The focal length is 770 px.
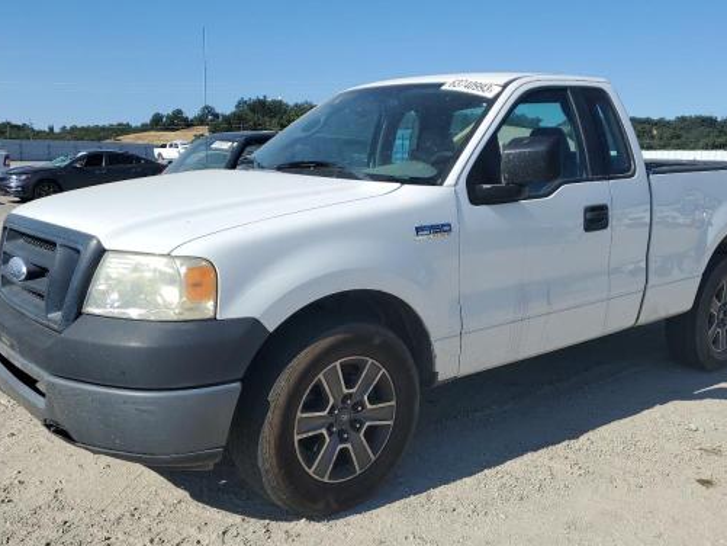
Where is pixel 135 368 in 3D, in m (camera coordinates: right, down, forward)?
(-0.84, 0.35, 2.90)

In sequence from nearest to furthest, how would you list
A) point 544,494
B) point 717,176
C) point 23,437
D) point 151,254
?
point 151,254 → point 544,494 → point 23,437 → point 717,176

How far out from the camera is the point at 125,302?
3.00 metres

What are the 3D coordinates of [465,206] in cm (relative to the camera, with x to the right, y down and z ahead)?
(49, -32, 371)

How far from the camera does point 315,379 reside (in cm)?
325

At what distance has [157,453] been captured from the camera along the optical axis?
301 cm

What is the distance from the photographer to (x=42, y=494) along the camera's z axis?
3654 mm

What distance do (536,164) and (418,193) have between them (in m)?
0.59

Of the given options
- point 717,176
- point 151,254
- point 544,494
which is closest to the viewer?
point 151,254

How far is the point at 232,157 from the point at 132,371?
7.64m

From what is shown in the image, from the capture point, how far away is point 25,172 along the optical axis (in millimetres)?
20284

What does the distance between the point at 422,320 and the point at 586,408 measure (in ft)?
5.79

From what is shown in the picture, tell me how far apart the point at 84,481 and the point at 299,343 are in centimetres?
142

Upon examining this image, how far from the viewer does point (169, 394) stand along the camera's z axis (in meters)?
2.93

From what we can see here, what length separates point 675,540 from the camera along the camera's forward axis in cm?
320

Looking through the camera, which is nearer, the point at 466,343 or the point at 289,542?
the point at 289,542

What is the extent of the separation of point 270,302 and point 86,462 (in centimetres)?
163

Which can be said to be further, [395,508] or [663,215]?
[663,215]

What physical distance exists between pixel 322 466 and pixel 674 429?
228cm

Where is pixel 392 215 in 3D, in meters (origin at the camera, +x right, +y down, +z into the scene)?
(0.13, -0.26, 3.46)

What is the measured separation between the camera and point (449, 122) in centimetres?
404

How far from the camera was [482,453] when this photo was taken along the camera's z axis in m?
4.10

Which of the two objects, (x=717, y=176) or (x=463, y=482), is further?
(x=717, y=176)
